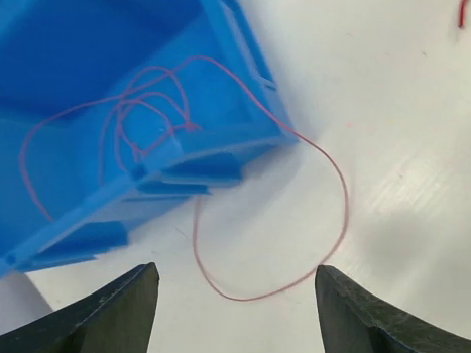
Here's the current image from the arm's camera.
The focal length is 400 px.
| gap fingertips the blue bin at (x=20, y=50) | 25.3 centimetres. |
